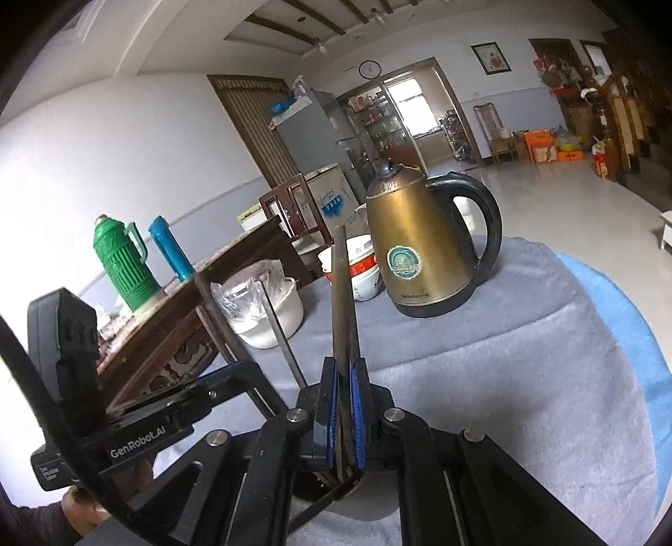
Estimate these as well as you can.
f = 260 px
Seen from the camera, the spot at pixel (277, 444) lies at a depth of 2.4 inches.
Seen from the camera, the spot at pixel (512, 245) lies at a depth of 16.2 inches.
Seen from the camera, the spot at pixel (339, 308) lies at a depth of 5.4 inches.
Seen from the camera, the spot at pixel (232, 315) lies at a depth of 18.9 inches.
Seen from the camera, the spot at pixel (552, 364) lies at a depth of 8.1 inches.
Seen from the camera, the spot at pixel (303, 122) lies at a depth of 91.8 inches.
